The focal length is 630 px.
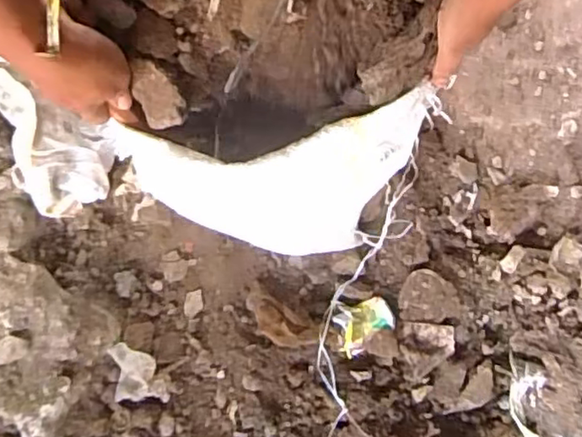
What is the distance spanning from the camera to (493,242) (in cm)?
99.3

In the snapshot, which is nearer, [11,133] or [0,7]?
[0,7]

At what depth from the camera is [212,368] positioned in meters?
0.970

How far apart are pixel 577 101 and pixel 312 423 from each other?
0.703 m

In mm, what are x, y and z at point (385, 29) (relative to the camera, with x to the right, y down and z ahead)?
(84, -169, 548)

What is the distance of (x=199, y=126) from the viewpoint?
0.646 m

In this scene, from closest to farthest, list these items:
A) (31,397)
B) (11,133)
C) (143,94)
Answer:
(143,94) → (31,397) → (11,133)

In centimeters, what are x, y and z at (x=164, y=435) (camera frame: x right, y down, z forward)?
(-18.2, 31.5, 94.2)

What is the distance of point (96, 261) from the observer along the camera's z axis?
3.303 feet

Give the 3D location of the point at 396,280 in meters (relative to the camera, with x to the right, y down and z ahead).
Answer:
(0.172, 0.100, 1.013)

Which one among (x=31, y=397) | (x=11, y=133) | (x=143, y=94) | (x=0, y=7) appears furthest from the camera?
(x=11, y=133)

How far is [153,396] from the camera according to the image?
957 millimetres

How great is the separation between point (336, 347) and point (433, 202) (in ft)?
0.948

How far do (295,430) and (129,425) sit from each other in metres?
0.243

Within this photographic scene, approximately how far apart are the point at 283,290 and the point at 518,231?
389 millimetres

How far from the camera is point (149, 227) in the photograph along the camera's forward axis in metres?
1.036

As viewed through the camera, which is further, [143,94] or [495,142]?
[495,142]

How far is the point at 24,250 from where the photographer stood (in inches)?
38.13

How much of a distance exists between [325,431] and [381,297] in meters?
0.214

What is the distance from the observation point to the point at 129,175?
1.032 meters

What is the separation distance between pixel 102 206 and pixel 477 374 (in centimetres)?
63.8

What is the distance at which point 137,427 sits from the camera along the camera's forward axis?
948 mm

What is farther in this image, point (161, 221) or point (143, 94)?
point (161, 221)
